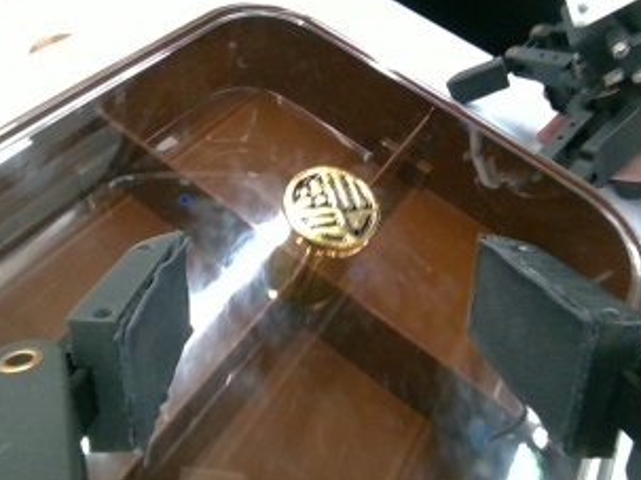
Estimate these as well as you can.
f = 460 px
(1) What's the z-distance of the surface at (269, 113) from the camera? Roughly is fine.
Solution: 12 inches.
(2) What's the z-distance of the surface at (223, 438) from the camera? Roughly is fine.
Solution: 7 inches.
(3) What's the z-distance of the surface at (324, 250) from the camera? Roughly is fine.
Solution: 6 inches.
(4) What's the z-distance of the surface at (189, 394) from the camera? Roughly is fine.
Solution: 8 inches.
(5) What's the z-distance of the surface at (326, 85) from the camera? Roughly is fine.
Solution: 11 inches.
(6) What's the z-distance of the surface at (75, 284) from the camera? Roughly is fine.
Solution: 8 inches.
(7) Say the depth of the surface at (45, 299). Roughly is fine.
Solution: 8 inches.
(8) What's the straight distance from the surface at (45, 299) over to the surface at (326, 85)? Roughly is fine.
Solution: 8 inches.
